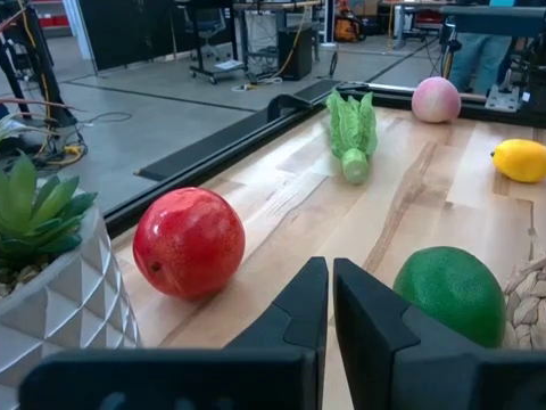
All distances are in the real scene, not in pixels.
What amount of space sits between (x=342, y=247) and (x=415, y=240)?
7.2 centimetres

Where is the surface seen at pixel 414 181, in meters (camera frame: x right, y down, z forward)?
(0.177, -0.029, 0.449)

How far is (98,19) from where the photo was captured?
4878mm

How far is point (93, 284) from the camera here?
7.06 inches

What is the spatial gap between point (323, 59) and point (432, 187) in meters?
5.026

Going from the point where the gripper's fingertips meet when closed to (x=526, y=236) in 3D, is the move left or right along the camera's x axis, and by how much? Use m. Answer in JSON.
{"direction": "right", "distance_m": 0.231}

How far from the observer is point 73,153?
9.804 ft

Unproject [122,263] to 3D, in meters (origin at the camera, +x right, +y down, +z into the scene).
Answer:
(-0.133, 0.052, 0.335)

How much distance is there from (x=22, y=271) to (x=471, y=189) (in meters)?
0.438

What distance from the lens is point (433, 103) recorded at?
0.622 meters

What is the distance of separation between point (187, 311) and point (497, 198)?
35.8 cm

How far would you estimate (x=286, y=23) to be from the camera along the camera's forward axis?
4.626m

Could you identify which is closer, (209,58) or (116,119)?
(116,119)

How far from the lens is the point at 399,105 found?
0.717 metres

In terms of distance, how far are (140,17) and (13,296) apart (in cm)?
580.5

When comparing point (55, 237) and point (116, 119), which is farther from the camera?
point (116, 119)

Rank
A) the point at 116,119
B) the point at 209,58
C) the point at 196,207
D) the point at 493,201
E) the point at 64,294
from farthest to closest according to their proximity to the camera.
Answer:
the point at 209,58 > the point at 116,119 > the point at 493,201 > the point at 196,207 > the point at 64,294

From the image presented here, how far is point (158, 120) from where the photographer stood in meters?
3.560

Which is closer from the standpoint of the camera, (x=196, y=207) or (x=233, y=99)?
(x=196, y=207)

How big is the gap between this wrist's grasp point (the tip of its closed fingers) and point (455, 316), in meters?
0.129

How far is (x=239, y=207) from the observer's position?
0.408 meters

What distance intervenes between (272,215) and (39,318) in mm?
259

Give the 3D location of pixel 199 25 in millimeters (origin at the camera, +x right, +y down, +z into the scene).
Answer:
(-980, -2418, 5052)

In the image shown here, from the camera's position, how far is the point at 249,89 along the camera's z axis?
14.303ft

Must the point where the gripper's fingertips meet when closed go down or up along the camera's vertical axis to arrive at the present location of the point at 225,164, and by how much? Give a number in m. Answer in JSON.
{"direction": "up", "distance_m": 0.074}

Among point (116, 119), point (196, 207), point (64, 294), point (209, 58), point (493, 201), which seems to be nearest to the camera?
point (64, 294)

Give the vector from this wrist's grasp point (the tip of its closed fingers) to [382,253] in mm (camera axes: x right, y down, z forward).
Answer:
(84, 24, 222)
